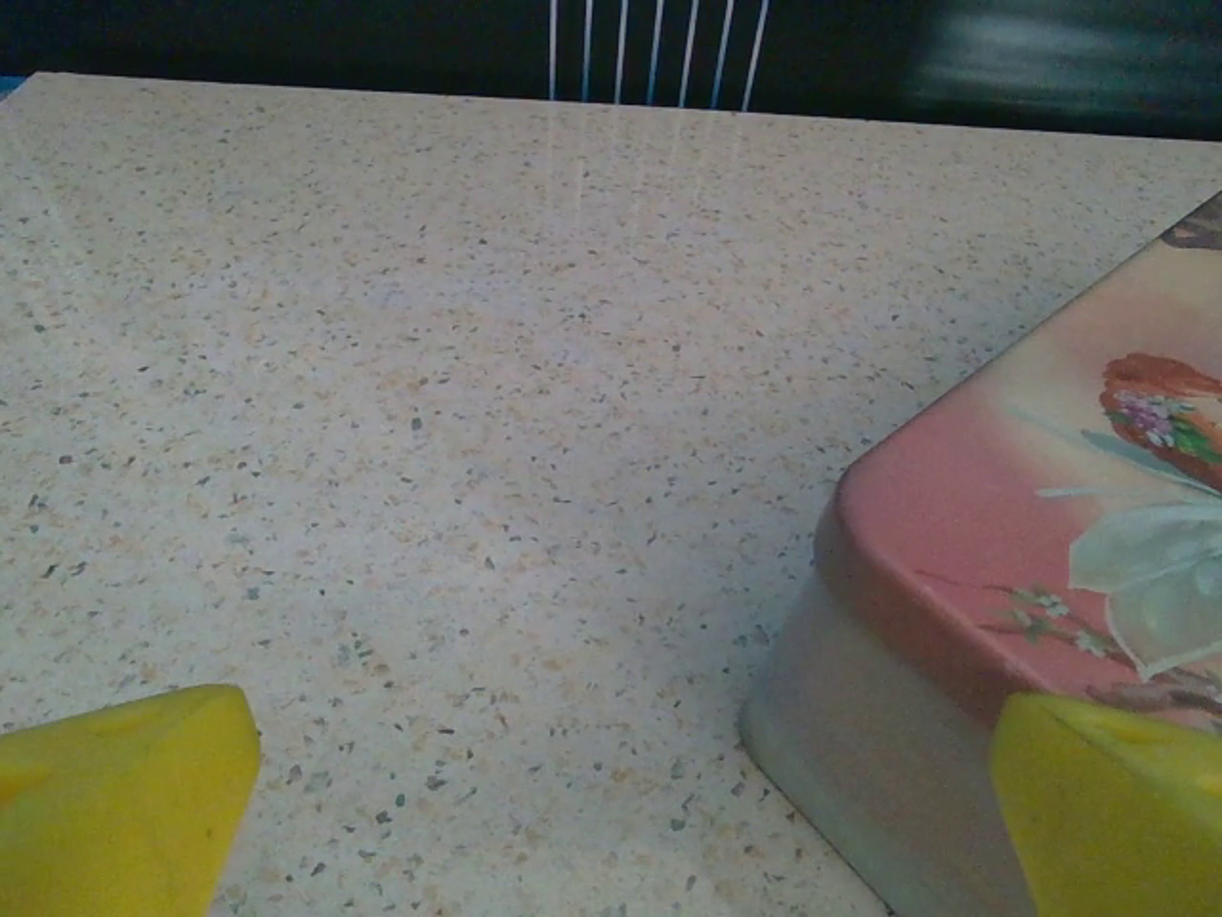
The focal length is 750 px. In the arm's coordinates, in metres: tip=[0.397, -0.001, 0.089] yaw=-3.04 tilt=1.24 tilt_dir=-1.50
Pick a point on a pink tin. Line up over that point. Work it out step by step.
Pink tin: pixel (1024, 543)
Going straight down, the gripper lands at: (584, 895)
Gap right in the image ≈ 0.057 m
Gap up in the image ≈ 0.025 m
Image right, in the arm's axes = (cos(yaw), sin(yaw)) = (cos(-3.04), sin(-3.04)) = (-0.995, -0.101)
Image up, in the arm's axes = (-sin(yaw), cos(yaw)) = (0.101, -0.995)
Move = gap right × image right + gap up × image up = 0.057 × (-0.995, -0.101) + 0.025 × (0.101, -0.995) = (-0.054, -0.031) m
Goal = tip + move = (0.397, -0.001) + (-0.054, -0.031) = (0.343, -0.032) m
Distance to move = √((-0.054)² + (-0.031)²) = 0.062 m
Lined up before moving (within 0.02 m)? 0.062 ≥ 0.02, so no
